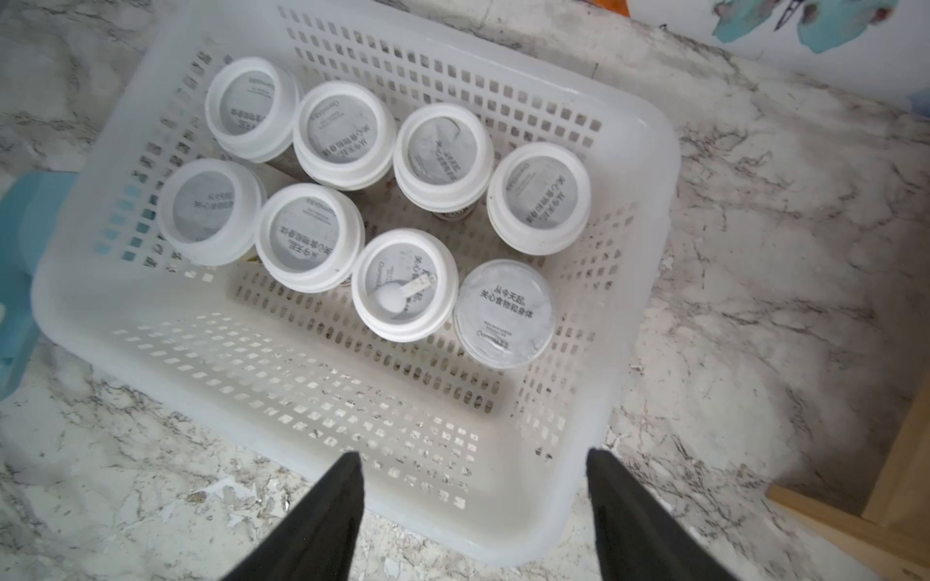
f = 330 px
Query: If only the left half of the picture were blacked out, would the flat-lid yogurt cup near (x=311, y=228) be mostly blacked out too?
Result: yes
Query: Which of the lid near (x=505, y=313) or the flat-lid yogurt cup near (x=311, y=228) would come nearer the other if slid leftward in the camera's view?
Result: the lid
